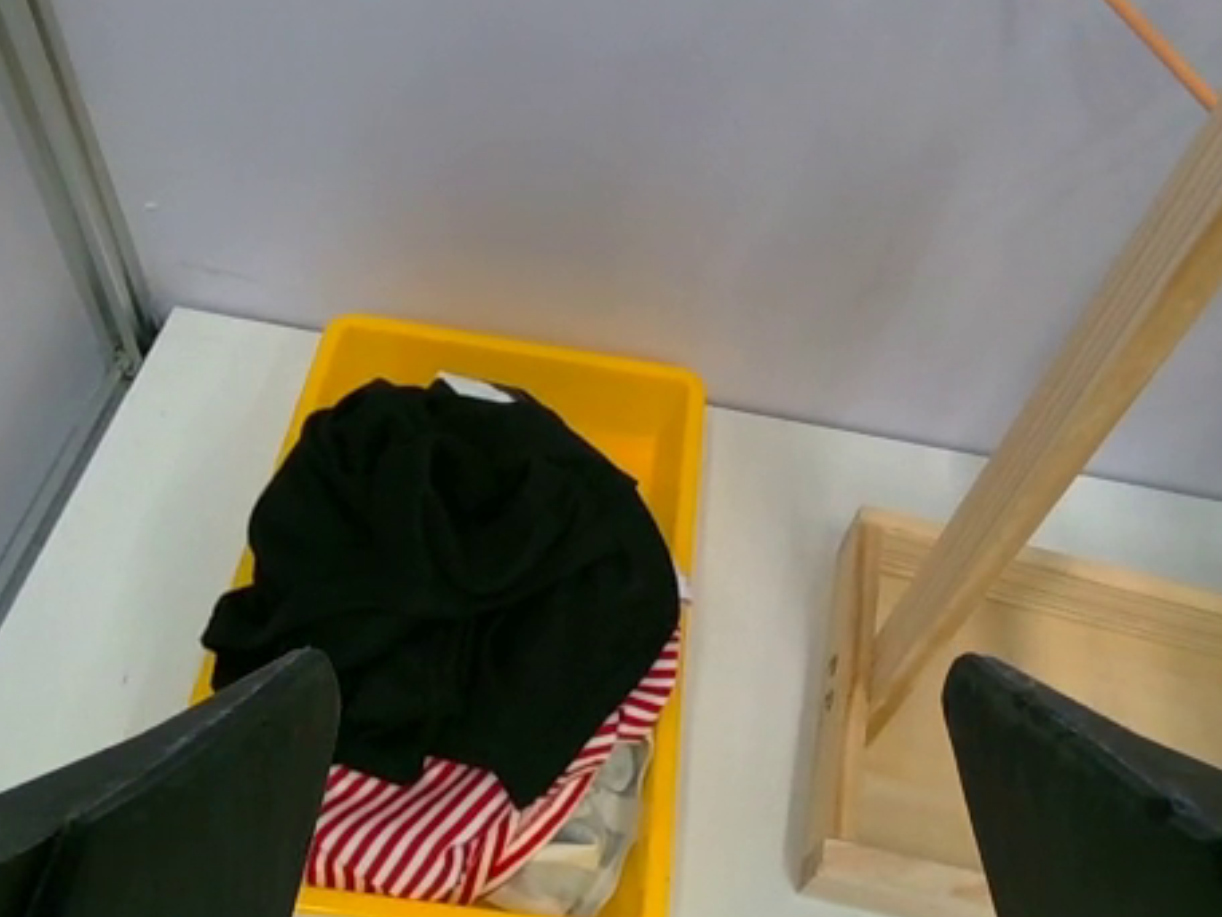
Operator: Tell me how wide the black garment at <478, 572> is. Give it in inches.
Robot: 7.6 inches
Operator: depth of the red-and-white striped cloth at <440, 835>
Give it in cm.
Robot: 46.6 centimetres
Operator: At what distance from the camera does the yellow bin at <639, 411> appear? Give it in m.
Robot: 0.709 metres
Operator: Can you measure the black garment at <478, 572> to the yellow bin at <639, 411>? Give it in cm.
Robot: 28.5 centimetres
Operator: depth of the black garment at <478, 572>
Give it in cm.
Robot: 45.1 centimetres
